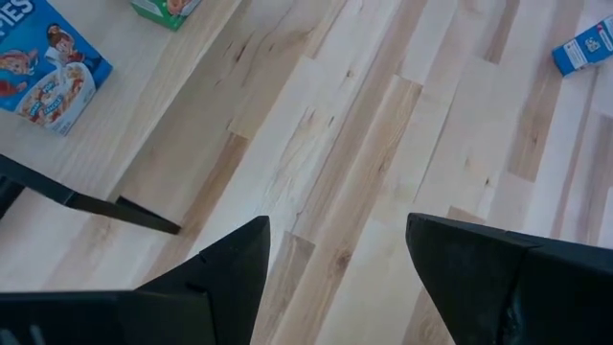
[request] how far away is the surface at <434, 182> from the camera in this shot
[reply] 39.6 cm.
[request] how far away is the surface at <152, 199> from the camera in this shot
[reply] 38.1 cm.
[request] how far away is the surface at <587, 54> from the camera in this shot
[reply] 40.4 cm.
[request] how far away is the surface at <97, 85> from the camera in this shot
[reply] 25.1 cm.
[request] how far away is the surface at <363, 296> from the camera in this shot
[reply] 35.6 cm.
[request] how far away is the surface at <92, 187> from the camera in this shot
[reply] 23.2 cm.
